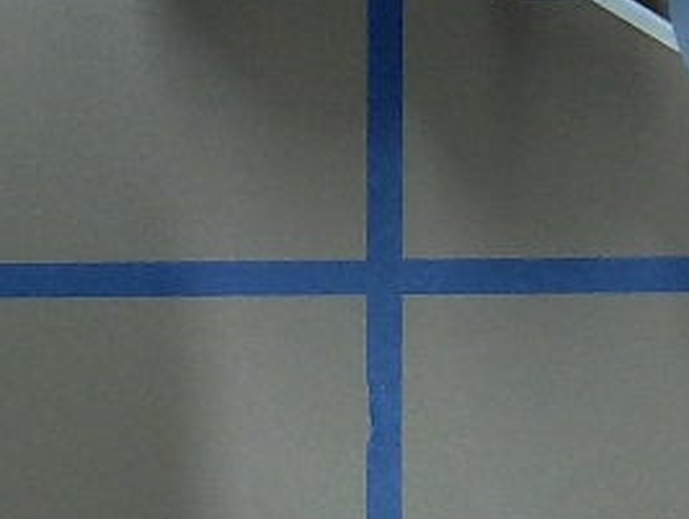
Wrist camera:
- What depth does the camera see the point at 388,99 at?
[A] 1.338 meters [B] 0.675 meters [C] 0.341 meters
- [C] 0.341 meters
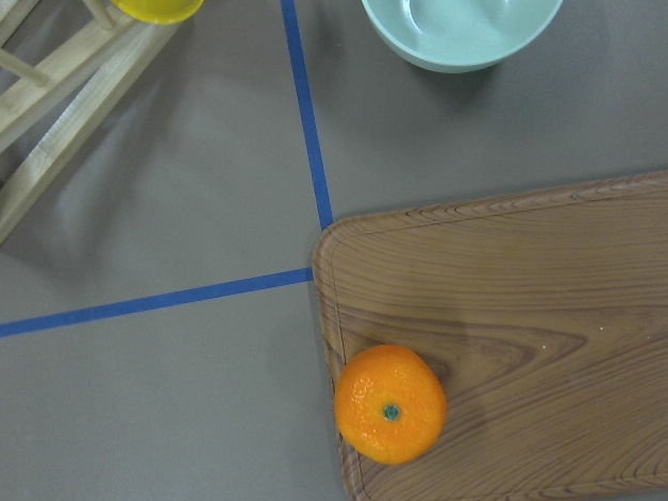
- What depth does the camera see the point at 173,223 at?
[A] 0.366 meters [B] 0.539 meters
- [A] 0.366 meters
